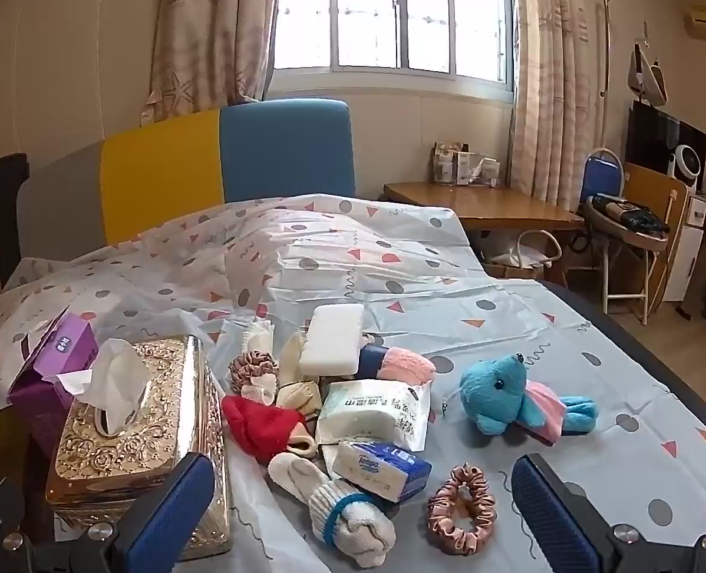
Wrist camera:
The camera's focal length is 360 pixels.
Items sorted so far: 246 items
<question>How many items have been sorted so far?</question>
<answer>So far, 246 items have been sorted.</answer>
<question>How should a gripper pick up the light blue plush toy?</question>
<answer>Squeeze gently around its body.</answer>
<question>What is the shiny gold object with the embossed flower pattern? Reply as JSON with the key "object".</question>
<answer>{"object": "tissue box"}</answer>
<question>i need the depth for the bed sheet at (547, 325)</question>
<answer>48.0 cm</answer>
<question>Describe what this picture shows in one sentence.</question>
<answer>Various small household items lie on a patterned plastic-looking sheet over a bed, with a window, curtains and a wooden table behind.</answer>
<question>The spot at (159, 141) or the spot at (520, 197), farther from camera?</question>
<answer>the spot at (520, 197)</answer>
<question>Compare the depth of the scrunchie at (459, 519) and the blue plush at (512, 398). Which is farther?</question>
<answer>the blue plush</answer>
